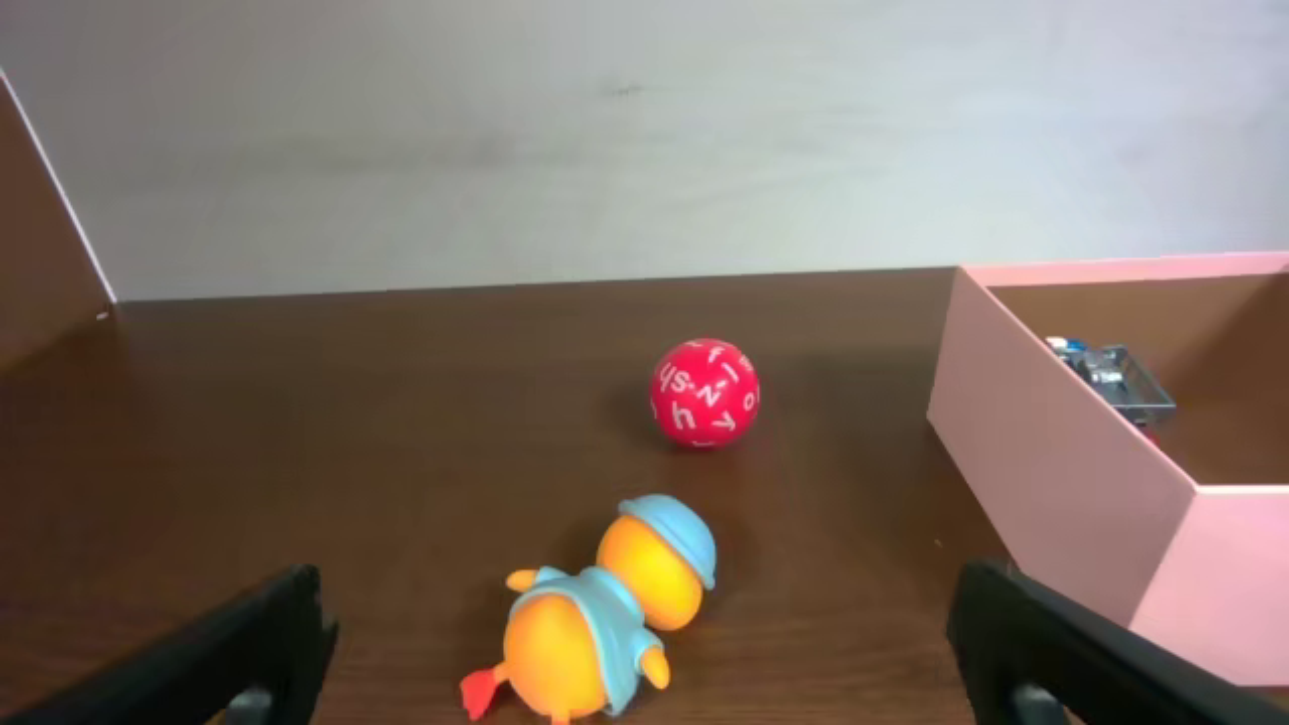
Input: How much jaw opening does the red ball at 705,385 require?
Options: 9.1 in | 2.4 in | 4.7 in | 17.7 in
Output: 2.4 in
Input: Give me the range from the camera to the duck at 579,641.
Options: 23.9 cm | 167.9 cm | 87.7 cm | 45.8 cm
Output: 23.9 cm
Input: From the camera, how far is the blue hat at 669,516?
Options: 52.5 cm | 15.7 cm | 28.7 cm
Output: 28.7 cm
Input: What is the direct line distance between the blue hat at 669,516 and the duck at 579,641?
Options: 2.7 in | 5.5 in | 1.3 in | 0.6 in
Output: 2.7 in
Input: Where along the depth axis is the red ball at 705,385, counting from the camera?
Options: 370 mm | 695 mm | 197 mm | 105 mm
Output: 370 mm
